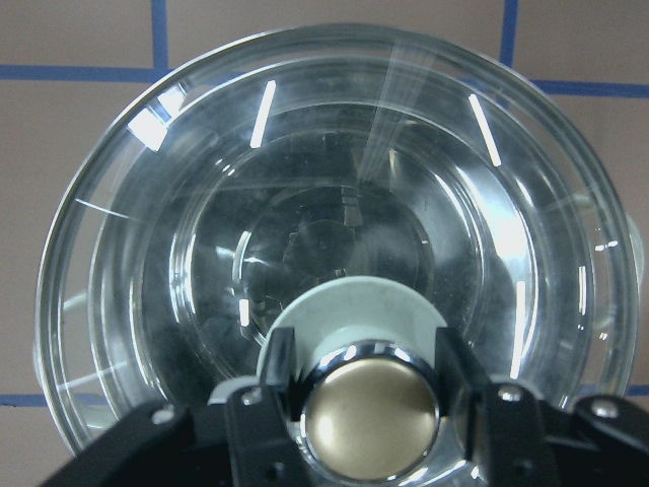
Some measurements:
what is distance of the surface at (78, 465) to the camera
Answer: 8.8 centimetres.
what is distance of the surface at (274, 47) to the camera
Answer: 18.1 centimetres.
what is distance of the surface at (174, 149) to the camera
Answer: 19.2 centimetres.
what is distance of the surface at (5, 76) to the camera
Answer: 30.7 centimetres.
